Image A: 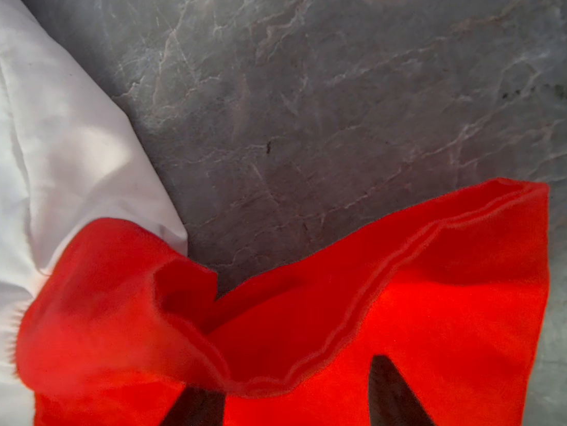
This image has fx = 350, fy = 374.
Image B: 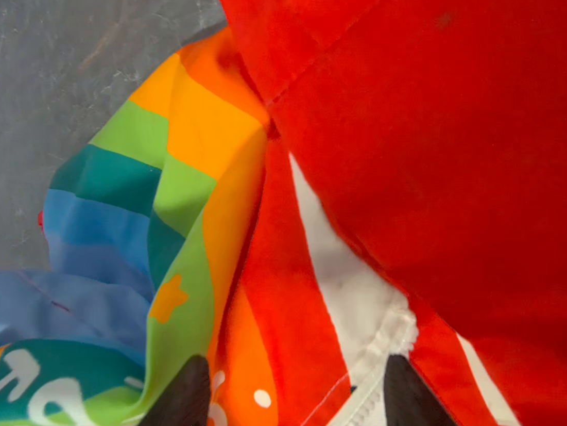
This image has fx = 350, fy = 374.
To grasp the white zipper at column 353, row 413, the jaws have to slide right.
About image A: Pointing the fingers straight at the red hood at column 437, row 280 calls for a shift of 5.3cm to the right and 0.0cm up.
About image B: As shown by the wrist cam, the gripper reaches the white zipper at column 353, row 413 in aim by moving down.
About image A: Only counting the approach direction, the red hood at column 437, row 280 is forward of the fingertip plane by 3.4cm.
